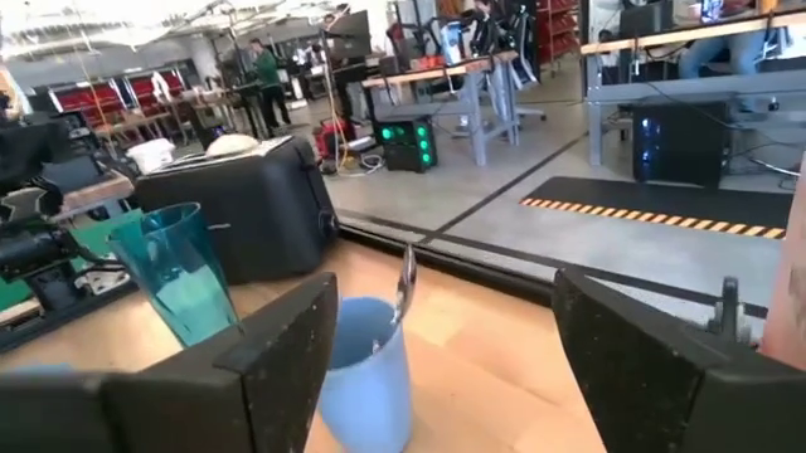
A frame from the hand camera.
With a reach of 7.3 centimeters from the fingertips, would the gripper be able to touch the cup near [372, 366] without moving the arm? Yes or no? No.
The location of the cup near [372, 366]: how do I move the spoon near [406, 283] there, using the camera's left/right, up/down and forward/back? 2.0 centimeters left, 4.8 centimeters down and 1.4 centimeters back.
